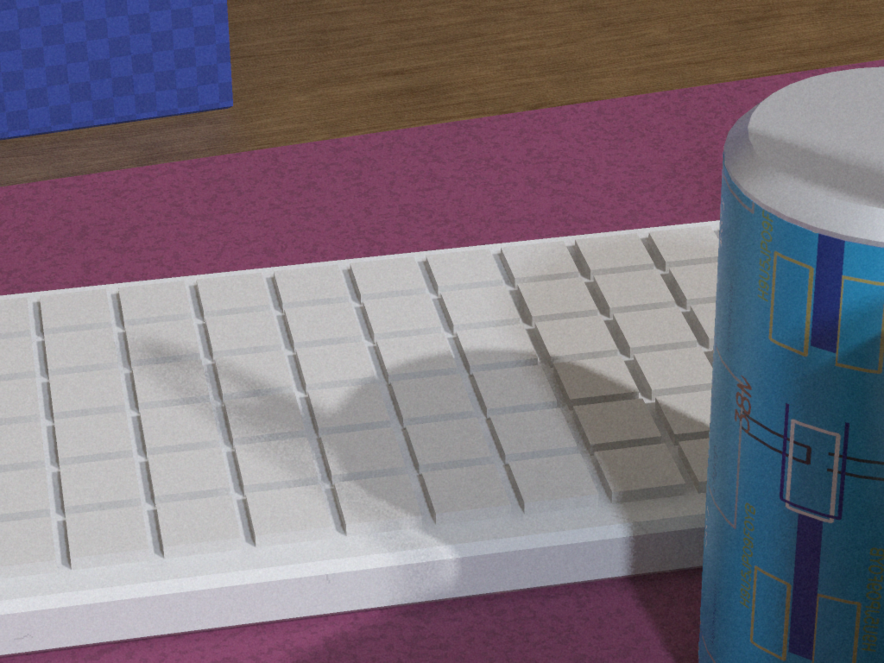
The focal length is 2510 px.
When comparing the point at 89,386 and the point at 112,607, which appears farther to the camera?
the point at 89,386

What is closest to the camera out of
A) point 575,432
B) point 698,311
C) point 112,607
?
point 112,607

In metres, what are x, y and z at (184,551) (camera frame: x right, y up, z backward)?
(-0.053, -0.045, -0.518)

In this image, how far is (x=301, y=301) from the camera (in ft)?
1.98

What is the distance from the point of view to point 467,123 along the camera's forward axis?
726 mm

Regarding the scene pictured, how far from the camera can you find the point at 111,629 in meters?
0.51

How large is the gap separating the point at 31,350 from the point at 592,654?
159mm

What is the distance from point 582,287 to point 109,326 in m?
0.11

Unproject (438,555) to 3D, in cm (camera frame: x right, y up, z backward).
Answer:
(-0.1, -4.6, -52.0)

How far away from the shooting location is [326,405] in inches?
22.15

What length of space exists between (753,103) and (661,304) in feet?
0.50

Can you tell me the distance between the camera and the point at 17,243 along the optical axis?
666 mm

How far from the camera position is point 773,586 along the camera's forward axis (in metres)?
0.46

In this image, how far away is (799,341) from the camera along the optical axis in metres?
0.43

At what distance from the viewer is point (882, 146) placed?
43.5cm

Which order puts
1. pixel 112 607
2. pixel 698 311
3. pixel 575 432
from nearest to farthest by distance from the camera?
pixel 112 607 < pixel 575 432 < pixel 698 311

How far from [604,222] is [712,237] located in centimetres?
5.1

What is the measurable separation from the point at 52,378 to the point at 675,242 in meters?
0.16

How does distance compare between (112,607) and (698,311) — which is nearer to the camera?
(112,607)

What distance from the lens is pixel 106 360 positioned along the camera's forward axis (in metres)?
0.58

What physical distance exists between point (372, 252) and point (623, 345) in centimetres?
9.6

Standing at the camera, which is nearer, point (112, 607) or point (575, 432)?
point (112, 607)

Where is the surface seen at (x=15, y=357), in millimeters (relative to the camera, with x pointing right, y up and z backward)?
(-99, -6, -582)
